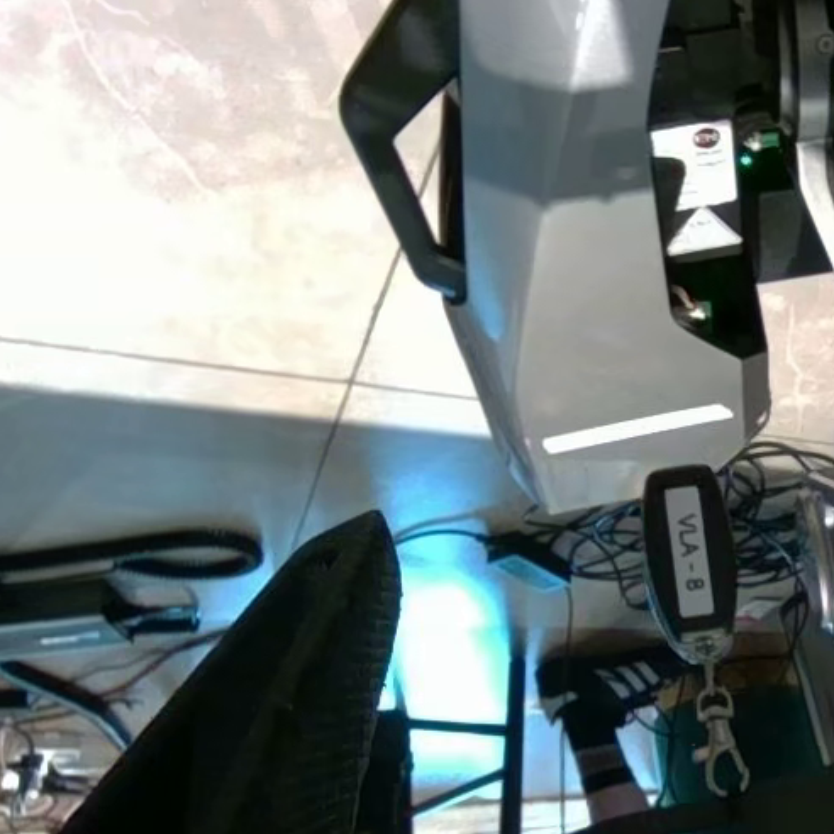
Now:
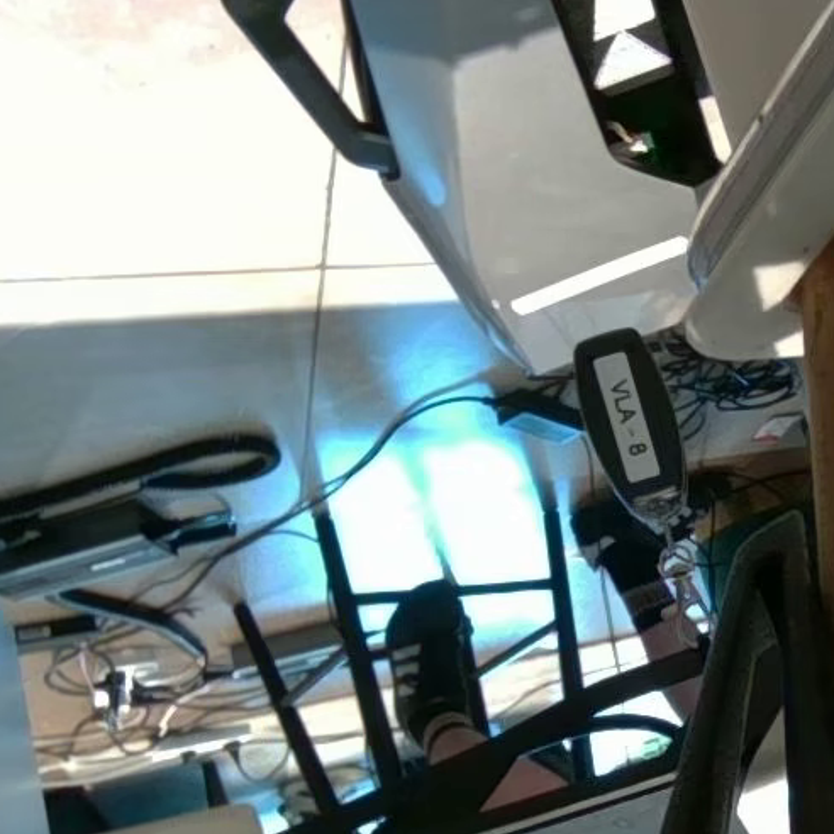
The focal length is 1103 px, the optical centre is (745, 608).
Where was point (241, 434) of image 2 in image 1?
[229, 531]
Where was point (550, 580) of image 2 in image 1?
[504, 727]
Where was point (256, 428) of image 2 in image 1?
[245, 527]
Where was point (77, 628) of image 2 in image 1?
[5, 702]
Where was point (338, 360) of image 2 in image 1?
[342, 474]
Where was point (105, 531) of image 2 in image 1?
[65, 606]
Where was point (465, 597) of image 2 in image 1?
[414, 731]
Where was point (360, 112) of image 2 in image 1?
[439, 237]
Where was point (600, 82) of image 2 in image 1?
[674, 249]
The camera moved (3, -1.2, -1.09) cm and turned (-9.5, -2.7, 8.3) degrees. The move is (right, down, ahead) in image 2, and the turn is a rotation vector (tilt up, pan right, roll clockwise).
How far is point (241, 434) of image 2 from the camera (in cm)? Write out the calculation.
Same point in image 1: (229, 531)
Lens distortion: small
With the camera's turn undone = (229, 531) rotated by (9.5, 2.7, -8.3) degrees = (263, 420)
Shift in x = 263 - 241 = 22 px
Pixels from centre = 263 - 745 = -482 px
Depth = (focal length × move right - pixels from centre × move ahead) / shift = (1103 × 3 - (-482) × (-1.09)) / 22 = (3309 - 525.38) / 22 = 2783.62 / 22 = 126.5 cm
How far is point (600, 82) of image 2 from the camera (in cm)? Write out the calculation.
Same point in image 1: (674, 249)
Lens distortion: small
With the camera's turn undone = (674, 249) rotated by (9.5, 2.7, -8.3) degrees = (654, 47)
Shift in x = 654 - 600 = 54 px
Pixels from centre = 654 - 745 = -91 px
Depth = (focal length × move right - pixels from centre × move ahead) / shift = (1103 × 3 - (-91) × (-1.09)) / 54 = (3309 - 99.19) / 54 = 3209.81 / 54 = 59.4 cm
